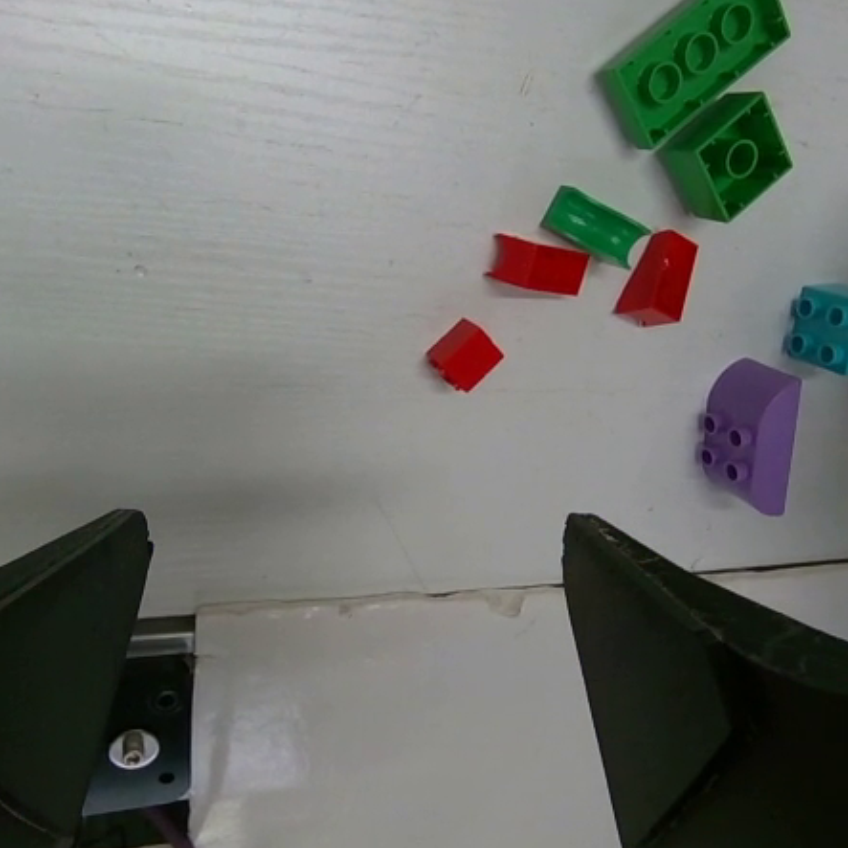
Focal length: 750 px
Q1. In this shot, which object is farther from the gripper's fingertips, the red sloped lego at x=653, y=297 or the green brick at x=730, y=154?
A1. the green brick

Q2. Along the camera's axes, how far is it from the green brick at x=730, y=154 to the green curved lego at x=577, y=217 in each of left/right, up/down and forward/back?
A2. left by 0.056m, down by 0.024m, back by 0.001m

